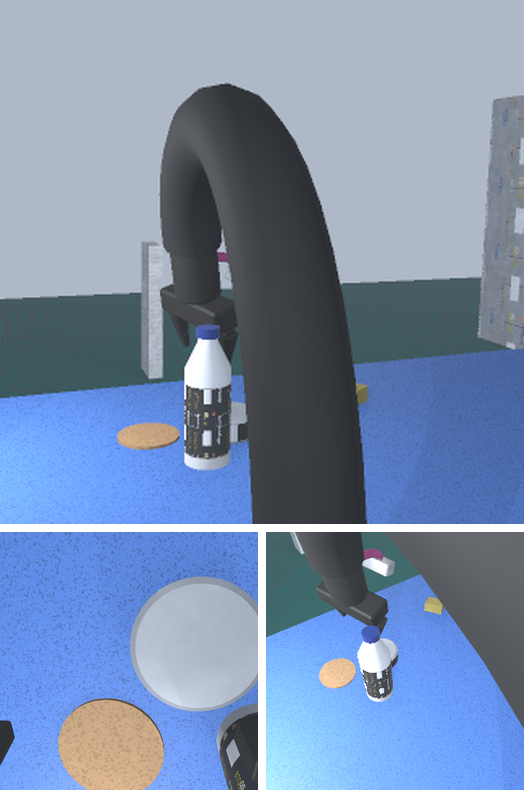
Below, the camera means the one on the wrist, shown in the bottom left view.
Input: how to center the jaws on the coaster? left or right, up or down, how much
[cm]
Output: left: 1.5, down: 9.6
Input: How far must the end effector move forward until its tips are level with the coaster? [cm] Leave out the unit.
Output: 9.1
